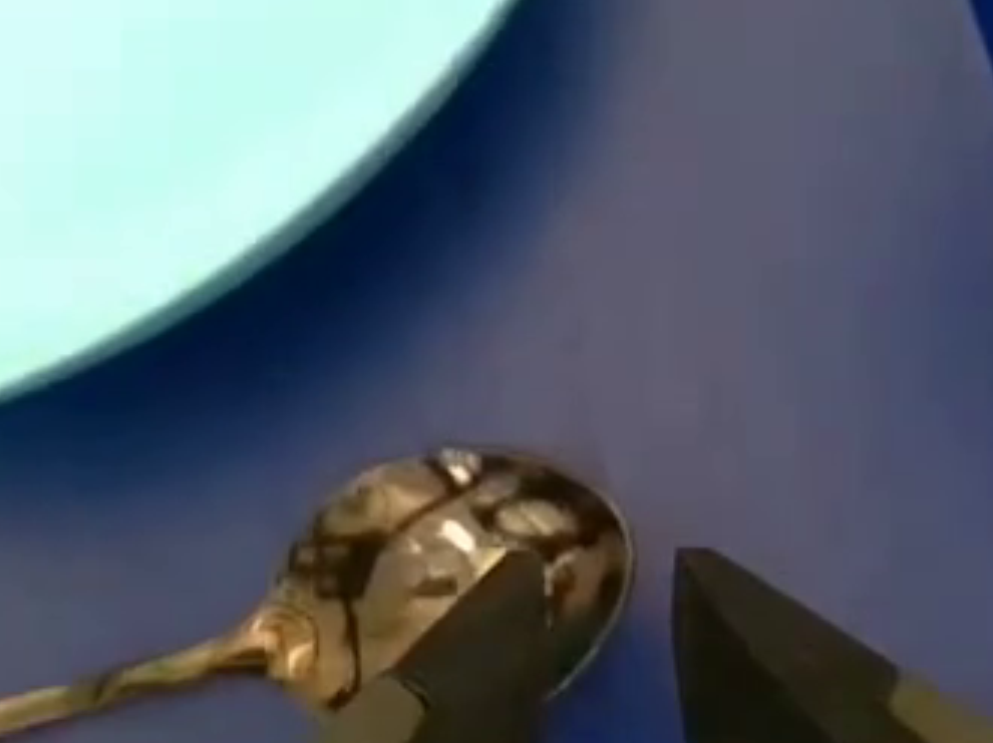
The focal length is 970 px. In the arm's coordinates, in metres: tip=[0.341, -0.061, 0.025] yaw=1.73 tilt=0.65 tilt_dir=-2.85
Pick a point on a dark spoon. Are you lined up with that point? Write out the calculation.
Dark spoon: at (443, 542)
Where the gripper would land if lowered vertically: (606, 604)
Error right in the picture ≈ -0.022 m
Error up in the picture ≈ 0.009 m
Picture right, in the arm's axes = (cos(yaw), sin(yaw)) = (cos(1.73), sin(1.73)) = (-0.159, 0.987)
Picture up, in the arm's axes = (-sin(yaw), cos(yaw)) = (-0.987, -0.159)
Move = error right × picture right + error up × picture up = -0.022 × (-0.159, 0.987) + 0.009 × (-0.987, -0.159) = (-0.005, -0.023) m
Target = tip + move = (0.341, -0.061) + (-0.005, -0.023) = (0.336, -0.084) m
Distance to move = √((-0.005)² + (-0.023)²) = 0.024 m
Lined up (within 0.02 m)? 0.024 ≥ 0.02, so no
